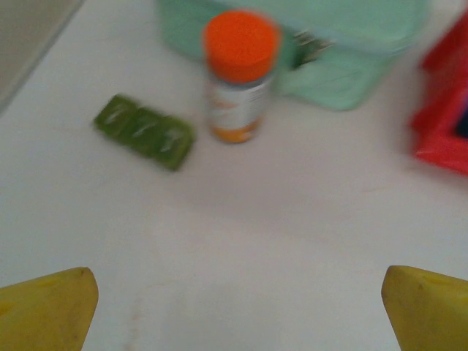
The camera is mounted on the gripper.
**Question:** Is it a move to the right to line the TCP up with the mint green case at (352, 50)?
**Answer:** Yes

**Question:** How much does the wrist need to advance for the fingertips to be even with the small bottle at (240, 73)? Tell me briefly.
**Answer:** Around 0.136 meters to go.

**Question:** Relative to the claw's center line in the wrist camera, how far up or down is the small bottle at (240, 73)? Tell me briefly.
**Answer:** Estimate: 0.050 meters up.

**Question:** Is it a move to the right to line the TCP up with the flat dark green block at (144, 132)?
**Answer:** No

